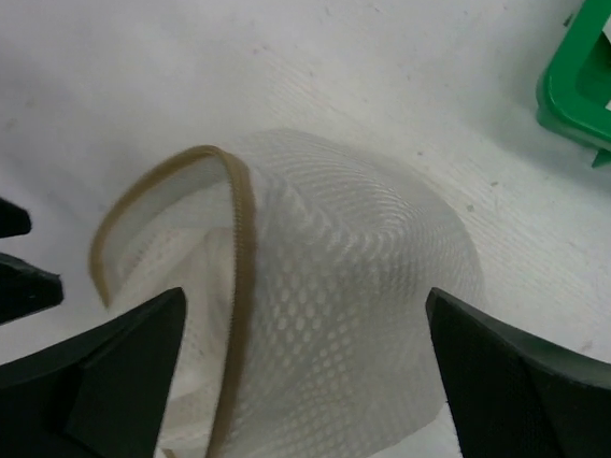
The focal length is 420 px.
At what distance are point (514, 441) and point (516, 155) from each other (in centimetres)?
19.2

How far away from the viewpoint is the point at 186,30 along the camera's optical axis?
272 mm

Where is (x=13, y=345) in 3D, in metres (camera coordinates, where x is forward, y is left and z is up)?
(0.298, 0.209, -0.083)

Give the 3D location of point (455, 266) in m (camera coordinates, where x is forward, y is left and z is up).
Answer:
(0.234, -0.083, -0.021)

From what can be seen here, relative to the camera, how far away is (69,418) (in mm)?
72

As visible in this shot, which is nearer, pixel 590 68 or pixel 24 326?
pixel 590 68

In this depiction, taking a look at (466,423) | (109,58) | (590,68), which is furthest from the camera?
(109,58)

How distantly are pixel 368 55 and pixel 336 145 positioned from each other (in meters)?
0.056

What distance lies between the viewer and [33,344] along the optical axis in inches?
11.60

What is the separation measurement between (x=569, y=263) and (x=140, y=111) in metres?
0.275

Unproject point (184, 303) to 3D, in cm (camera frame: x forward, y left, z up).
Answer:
(13.9, 4.0, -2.5)

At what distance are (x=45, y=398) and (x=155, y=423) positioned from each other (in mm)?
52

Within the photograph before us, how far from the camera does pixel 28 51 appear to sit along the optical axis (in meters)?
0.295

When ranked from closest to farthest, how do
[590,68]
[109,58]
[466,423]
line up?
[466,423]
[590,68]
[109,58]

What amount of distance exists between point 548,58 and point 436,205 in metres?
0.100

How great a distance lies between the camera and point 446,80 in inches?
9.49

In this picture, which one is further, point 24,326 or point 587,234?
point 24,326

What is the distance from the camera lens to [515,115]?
234 mm

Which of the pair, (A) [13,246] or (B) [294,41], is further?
(A) [13,246]

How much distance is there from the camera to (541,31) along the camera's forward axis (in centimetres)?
23.1

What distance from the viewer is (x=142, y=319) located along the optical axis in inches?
4.27

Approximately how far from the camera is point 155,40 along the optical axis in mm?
276

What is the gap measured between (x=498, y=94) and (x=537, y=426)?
0.209 meters
